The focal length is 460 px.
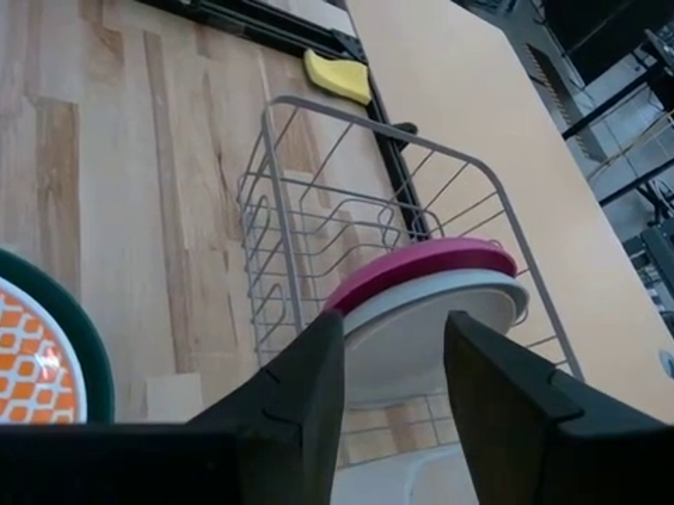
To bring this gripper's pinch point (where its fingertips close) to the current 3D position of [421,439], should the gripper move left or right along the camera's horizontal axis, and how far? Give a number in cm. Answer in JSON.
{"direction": "right", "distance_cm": 7.6}

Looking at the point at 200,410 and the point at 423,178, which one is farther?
the point at 423,178

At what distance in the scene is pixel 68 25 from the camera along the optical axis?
505 millimetres

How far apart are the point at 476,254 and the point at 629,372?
2.225 ft

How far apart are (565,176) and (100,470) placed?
127.1cm

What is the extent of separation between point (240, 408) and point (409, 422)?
0.461 meters

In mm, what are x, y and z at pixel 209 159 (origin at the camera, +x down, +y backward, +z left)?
(-105, -519, 142)

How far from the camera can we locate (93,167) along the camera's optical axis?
17.22 inches

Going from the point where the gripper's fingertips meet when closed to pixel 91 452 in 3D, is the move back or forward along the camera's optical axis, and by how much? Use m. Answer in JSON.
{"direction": "back", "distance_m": 0.073}

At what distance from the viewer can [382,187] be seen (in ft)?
2.193

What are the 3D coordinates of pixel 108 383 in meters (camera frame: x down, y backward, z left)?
(0.092, -0.323, 0.159)

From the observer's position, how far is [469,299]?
0.376m

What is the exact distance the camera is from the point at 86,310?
371mm

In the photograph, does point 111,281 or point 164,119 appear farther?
point 164,119

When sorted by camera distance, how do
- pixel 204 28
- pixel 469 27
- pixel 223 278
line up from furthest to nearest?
pixel 469 27 → pixel 204 28 → pixel 223 278

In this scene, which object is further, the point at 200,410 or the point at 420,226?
the point at 420,226

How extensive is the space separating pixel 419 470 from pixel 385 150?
0.496 meters

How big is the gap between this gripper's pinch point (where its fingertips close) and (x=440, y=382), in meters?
0.416

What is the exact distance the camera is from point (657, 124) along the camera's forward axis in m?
2.162

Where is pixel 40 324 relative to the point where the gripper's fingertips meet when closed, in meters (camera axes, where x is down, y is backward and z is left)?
(0.030, -0.206, 0.216)

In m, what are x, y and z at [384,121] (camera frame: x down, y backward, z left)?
(-0.212, -0.735, -0.077)

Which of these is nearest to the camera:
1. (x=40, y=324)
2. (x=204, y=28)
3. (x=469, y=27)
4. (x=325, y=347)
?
(x=325, y=347)

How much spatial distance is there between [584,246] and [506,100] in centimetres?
43.3

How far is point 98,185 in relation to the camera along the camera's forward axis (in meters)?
0.432

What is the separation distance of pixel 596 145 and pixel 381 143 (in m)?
3.252

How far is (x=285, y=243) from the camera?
0.332 meters

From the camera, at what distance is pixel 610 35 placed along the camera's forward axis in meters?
4.169
